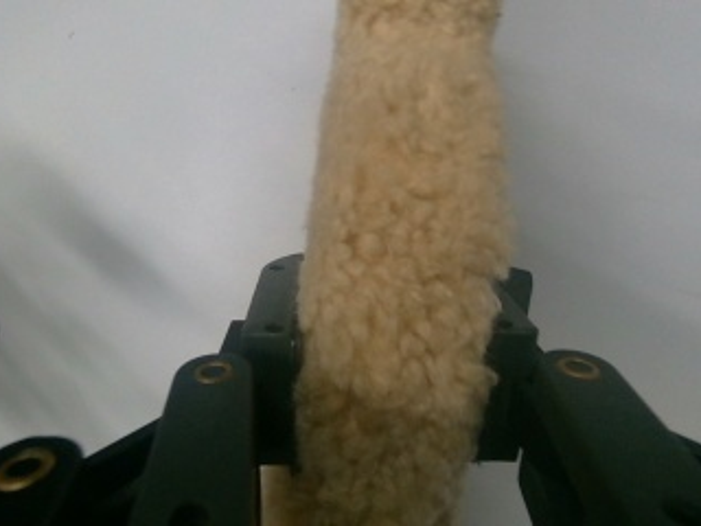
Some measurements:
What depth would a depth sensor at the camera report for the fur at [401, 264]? 7.6 cm.
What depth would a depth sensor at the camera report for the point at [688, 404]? 15.7 cm.
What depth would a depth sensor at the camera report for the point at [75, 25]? 28.5 cm.
